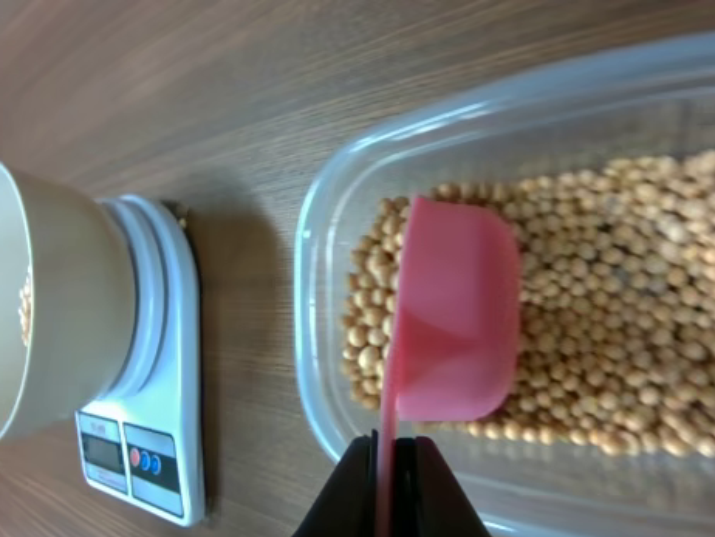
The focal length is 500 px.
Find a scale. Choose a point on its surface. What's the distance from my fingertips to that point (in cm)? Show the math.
Where the fingertips would meet: at (392, 462), depth ≈ 9.5 cm
Scale: at (140, 423), depth ≈ 33.7 cm
Ahead = object depth − fingertip depth = 33.7 − 9.5 = 24.2 cm
Right of the fingertips ≈ -17.1 cm
Down from the fingertips ≈ 6.3 cm
Total distance = √(ahead² + right² + down²) = √(24.2² + (-17.1)² + 6.3²) = 30.3 cm
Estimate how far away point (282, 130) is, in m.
0.292
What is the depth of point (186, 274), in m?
0.320
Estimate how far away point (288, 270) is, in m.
0.285
